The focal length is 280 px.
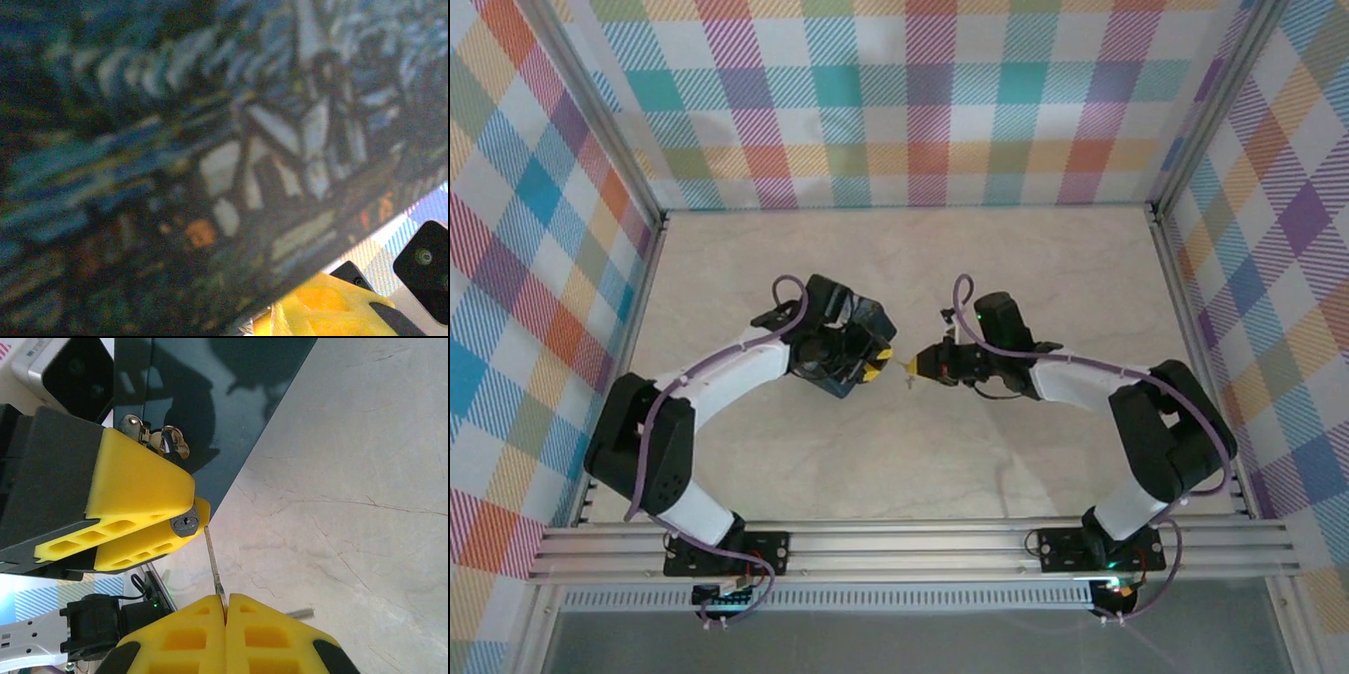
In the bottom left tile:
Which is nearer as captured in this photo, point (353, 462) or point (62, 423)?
point (62, 423)

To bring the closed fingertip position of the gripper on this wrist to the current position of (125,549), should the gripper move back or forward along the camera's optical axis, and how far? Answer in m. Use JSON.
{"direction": "forward", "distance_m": 0.041}

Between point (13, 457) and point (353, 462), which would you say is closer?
point (13, 457)

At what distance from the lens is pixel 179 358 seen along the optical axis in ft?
0.350

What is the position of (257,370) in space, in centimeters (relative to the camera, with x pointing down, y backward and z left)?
(-5.2, -10.4, -1.4)

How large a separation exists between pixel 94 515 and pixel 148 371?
64 mm

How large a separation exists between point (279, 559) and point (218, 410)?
142mm

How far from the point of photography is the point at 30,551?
95 mm

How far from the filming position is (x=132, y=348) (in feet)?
0.348

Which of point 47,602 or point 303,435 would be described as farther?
point 47,602

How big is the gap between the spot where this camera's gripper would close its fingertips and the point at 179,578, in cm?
33.6

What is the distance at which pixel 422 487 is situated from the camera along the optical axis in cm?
13.4

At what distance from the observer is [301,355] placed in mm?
96

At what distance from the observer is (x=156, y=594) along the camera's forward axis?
0.480 metres

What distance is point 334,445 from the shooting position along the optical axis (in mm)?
176

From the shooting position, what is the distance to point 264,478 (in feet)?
0.777

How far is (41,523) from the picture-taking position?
0.294 ft

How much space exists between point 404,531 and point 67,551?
0.158 meters

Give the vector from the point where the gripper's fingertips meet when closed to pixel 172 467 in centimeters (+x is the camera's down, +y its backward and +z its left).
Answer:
(-5.1, -1.4, 2.0)

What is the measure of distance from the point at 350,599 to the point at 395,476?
0.257ft

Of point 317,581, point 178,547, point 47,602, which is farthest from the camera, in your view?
point 47,602

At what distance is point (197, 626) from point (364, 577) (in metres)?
0.128

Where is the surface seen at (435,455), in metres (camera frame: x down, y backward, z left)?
(-0.024, -0.129, -0.102)

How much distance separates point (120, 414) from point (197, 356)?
0.048 metres

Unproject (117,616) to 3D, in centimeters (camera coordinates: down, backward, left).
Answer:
(16.7, -41.4, 15.6)

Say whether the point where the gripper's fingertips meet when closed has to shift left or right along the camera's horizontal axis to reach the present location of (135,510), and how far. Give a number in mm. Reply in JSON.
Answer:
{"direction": "left", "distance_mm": 31}

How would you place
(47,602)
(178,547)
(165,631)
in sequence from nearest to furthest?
(165,631) < (178,547) < (47,602)
